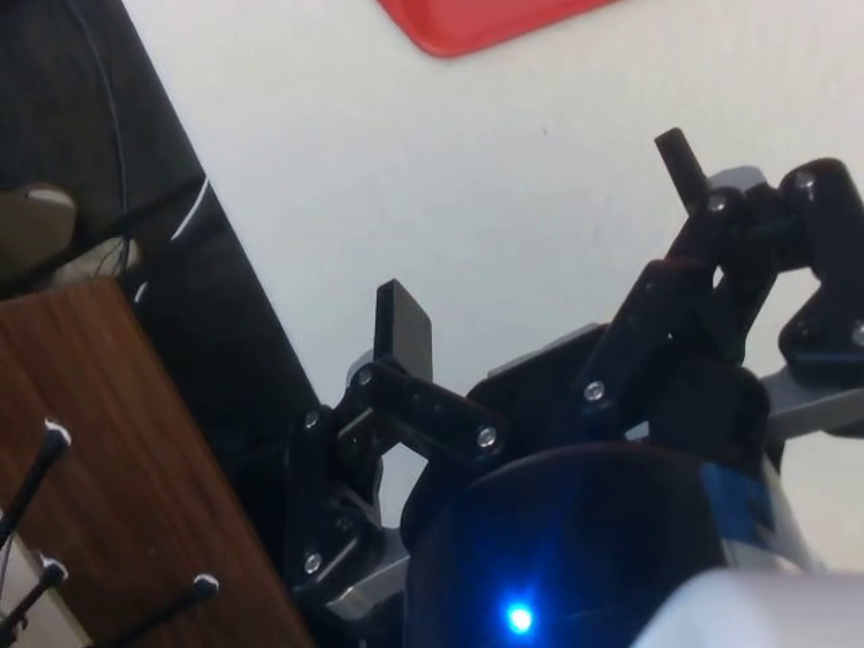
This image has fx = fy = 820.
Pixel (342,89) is 0.0 cm above the table.
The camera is 56.0 cm above the table.
